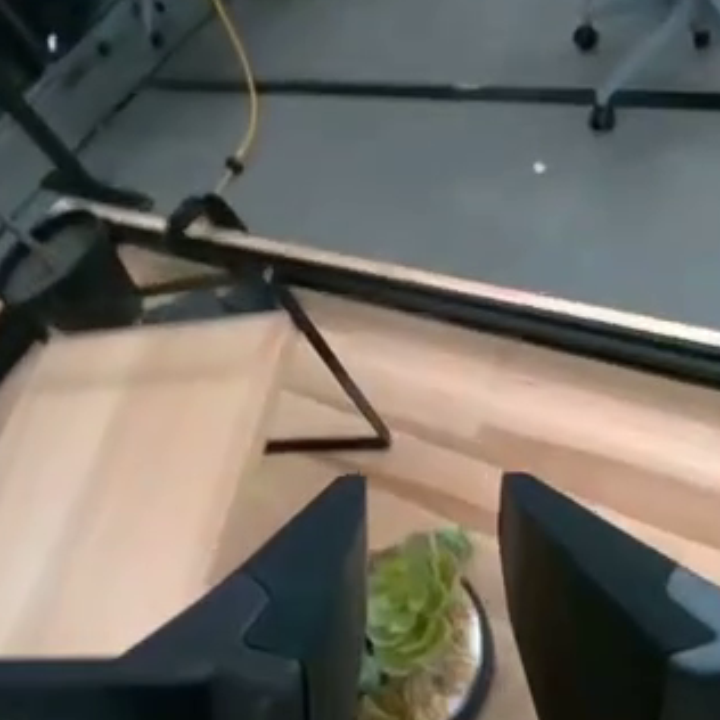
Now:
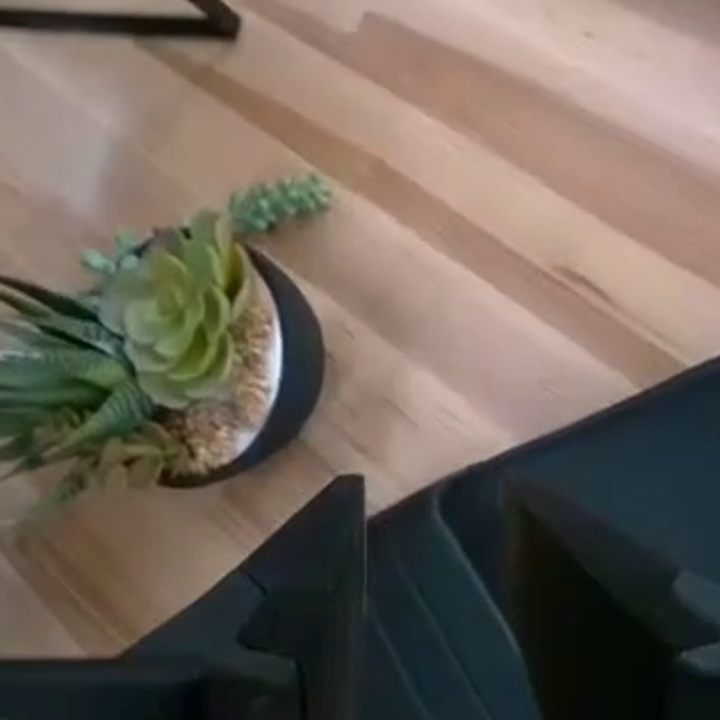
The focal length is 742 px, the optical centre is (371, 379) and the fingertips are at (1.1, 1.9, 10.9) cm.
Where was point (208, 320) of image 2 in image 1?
[428, 604]
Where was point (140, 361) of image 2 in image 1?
[376, 639]
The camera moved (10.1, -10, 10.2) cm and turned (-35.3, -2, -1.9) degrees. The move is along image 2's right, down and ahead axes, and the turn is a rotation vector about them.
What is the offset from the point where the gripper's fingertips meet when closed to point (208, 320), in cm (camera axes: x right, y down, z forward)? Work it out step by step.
Match in image 1: (428, 604)
Lens distortion: small
Without the rotation = (428, 604) rotated by (35.3, 2, 1.9) degrees = (456, 134)
Disparity in x = 456 − 208 = 248 px
Pixels from centre = 456 − 371 = 85 px
Depth = (focal length × move right − pixels from centre × move ahead) ÷ disparity = (742 × 10.1 − 85 × 10.2) ÷ 248 = (7494.2 − 867) ÷ 248 = 6627.2 ÷ 248 = 26.7 cm
Right of the camera = (x − centre x) × depth ÷ focal length = (208 − 371) × 26.7 ÷ 742 = -5.9 cm
Down from the camera = (y − centre y) × depth ÷ focal length = (320 − 379) × 26.7 ÷ 742 = -2.1 cm
From the fingertips = (right, down, depth) − fingertips = (-5.9, -2.1, 26.7) − (1.1, 1.9, 10.9) = (-7.0, -4.0, 15.8) cm
Would the fingertips close on that exact spot? no
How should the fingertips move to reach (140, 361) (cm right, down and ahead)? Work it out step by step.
Match in image 1: (376, 639)
Lens distortion: small
Without the rotation = (376, 639) rotated by (35.3, 2, 1.9) degrees = (402, 167)
Disparity in x = 402 − 140 = 262 px
Pixels from centre = 402 − 371 = 31 px
Depth = (focal length × move right − pixels from centre × move ahead) ÷ disparity = (742 × 10.1 − 31 × 10.2) ÷ 262 = (7494.2 − 316.2) ÷ 262 = 7178 ÷ 262 = 27.4 cm
Right of the camera = (x − centre x) × depth ÷ focal length = (140 − 371) × 27.4 ÷ 742 = -8.5 cm
Down from the camera = (y − centre y) × depth ÷ focal length = (361 − 379) × 27.4 ÷ 742 = -0.7 cm
From the fingertips = (right, down, depth) − fingertips = (-8.5, -0.7, 27.4) − (1.1, 1.9, 10.9) = (-9.6, -2.6, 16.5) cm
Would the fingertips close on that exact spot? no
